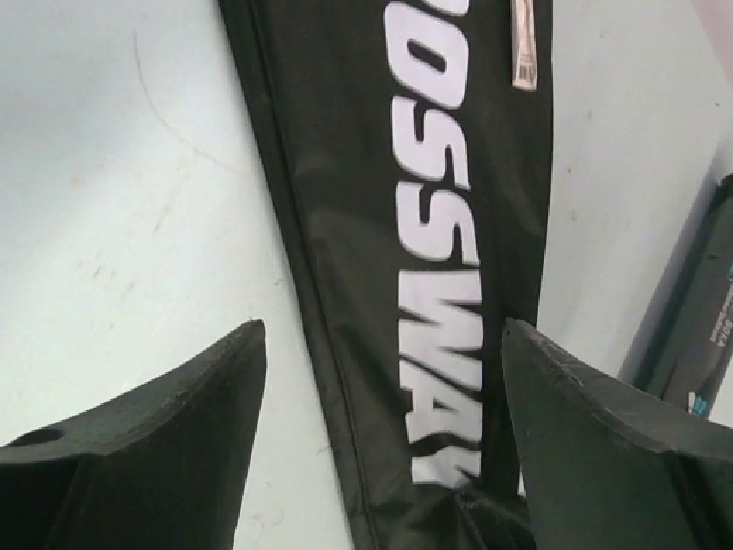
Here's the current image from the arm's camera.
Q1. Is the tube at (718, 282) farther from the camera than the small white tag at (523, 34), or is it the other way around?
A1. tube

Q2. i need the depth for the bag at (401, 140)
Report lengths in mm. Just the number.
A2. 298

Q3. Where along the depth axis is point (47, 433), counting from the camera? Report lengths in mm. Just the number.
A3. 81

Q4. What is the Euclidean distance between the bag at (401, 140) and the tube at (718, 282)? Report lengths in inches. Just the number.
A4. 15.1

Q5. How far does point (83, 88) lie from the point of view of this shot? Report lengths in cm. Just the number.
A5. 21.8

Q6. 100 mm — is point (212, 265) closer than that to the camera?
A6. no

